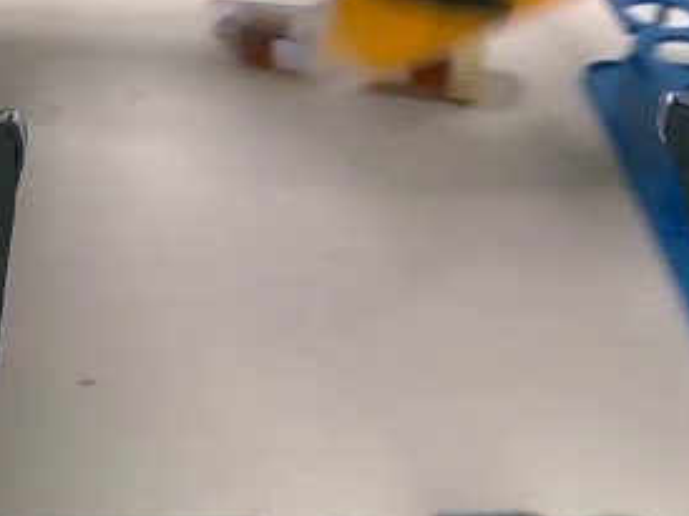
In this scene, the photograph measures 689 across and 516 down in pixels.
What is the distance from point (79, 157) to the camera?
344 mm

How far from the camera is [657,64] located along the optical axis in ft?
1.15

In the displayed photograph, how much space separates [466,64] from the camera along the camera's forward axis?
37.1cm

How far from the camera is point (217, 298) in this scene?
293mm

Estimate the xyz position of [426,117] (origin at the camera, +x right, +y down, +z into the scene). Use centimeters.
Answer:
(3.1, -5.4, 37.7)

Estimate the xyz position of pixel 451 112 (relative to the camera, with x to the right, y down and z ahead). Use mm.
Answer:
(41, -56, 382)

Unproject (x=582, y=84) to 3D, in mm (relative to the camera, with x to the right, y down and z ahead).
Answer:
(95, -70, 404)

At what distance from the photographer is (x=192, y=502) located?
24.1 centimetres

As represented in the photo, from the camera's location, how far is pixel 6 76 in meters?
0.38

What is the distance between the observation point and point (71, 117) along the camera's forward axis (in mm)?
363

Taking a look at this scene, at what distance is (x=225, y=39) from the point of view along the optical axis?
1.292 ft

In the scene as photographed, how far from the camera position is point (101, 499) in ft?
0.79
